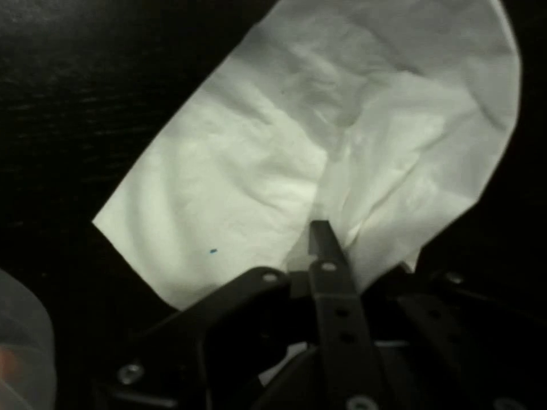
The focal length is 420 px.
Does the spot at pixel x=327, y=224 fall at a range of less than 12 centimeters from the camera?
no
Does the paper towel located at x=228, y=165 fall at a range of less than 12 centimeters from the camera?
no
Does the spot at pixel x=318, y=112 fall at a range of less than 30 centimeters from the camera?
yes
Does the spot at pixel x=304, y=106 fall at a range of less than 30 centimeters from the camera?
yes
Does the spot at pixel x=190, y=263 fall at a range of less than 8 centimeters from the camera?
no
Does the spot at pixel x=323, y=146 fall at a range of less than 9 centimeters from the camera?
no
